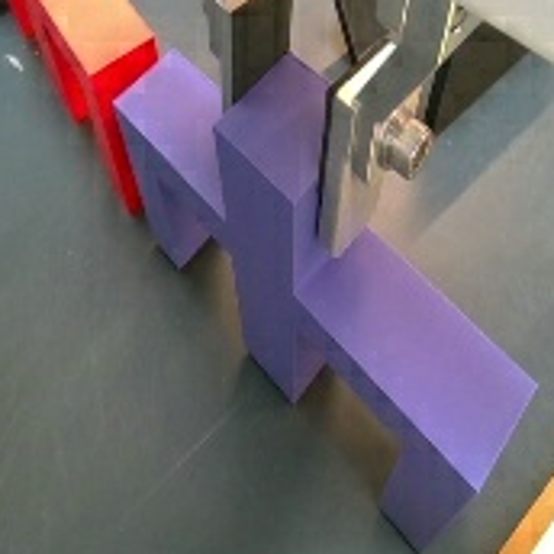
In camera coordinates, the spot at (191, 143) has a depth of 19cm.
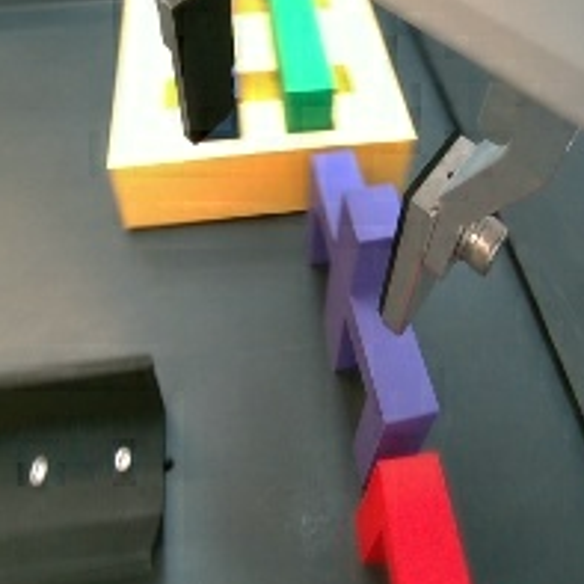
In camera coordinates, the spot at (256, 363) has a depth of 32cm.
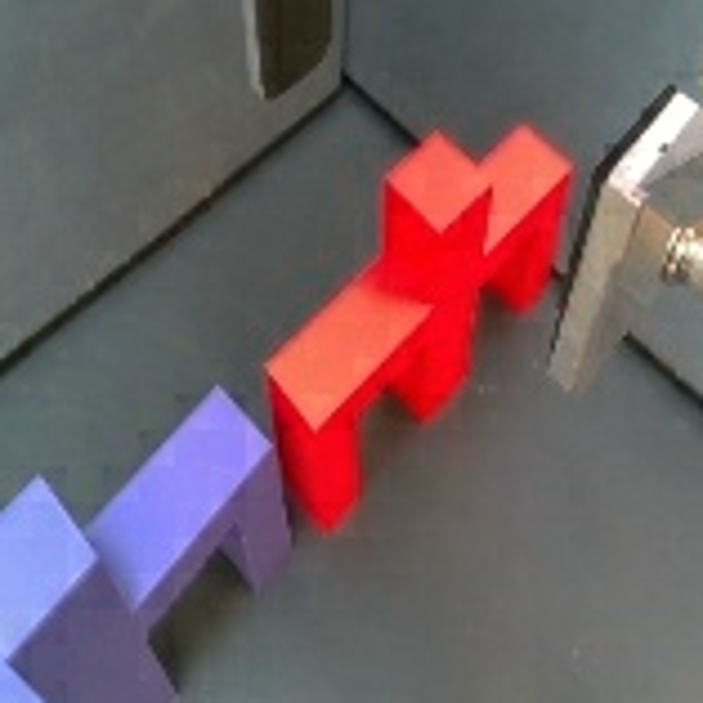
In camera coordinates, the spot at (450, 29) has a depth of 40cm.
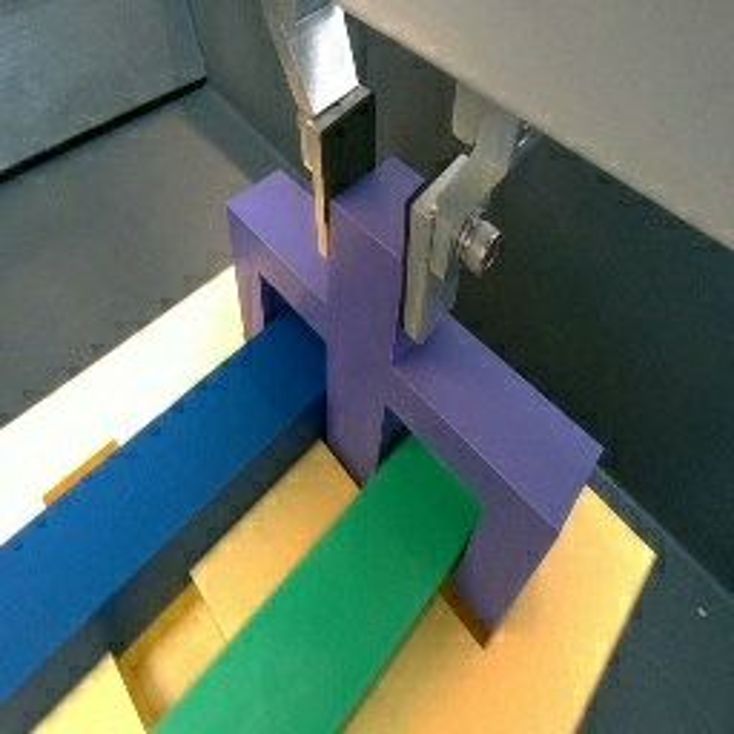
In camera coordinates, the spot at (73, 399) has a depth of 21cm.
